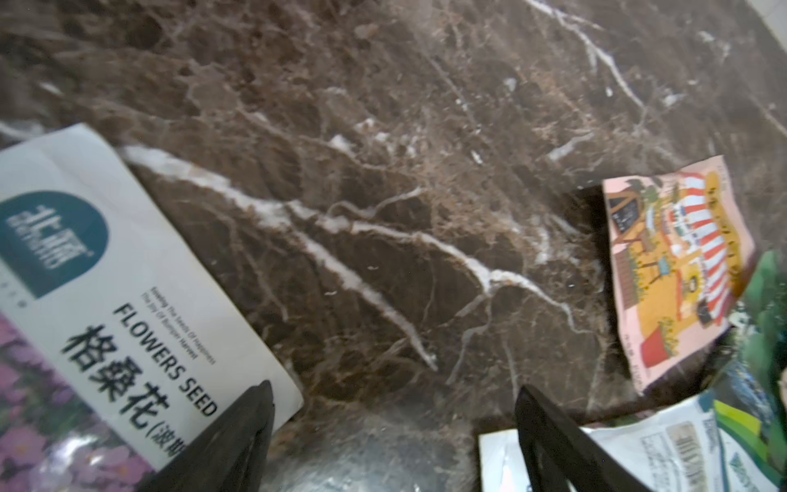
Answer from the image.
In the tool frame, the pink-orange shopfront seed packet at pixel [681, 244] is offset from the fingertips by 19.4 cm to the right, 0.6 cm up and 10.0 cm forward.
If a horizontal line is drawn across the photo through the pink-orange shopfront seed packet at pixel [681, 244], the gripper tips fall below it.
